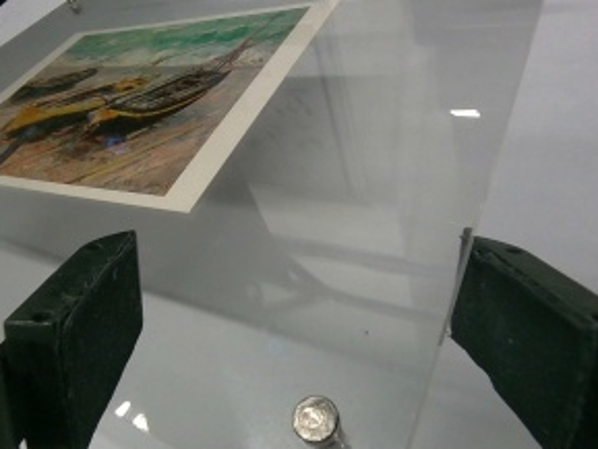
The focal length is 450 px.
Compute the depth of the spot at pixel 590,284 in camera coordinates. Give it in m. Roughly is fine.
around 0.14 m
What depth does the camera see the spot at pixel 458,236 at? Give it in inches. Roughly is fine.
around 6 in
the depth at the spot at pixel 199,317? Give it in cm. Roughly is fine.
around 17 cm
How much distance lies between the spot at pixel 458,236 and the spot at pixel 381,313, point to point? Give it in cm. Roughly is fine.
around 4 cm
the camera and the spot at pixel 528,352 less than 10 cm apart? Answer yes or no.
yes
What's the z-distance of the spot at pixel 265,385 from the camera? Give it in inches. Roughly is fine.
around 6 in
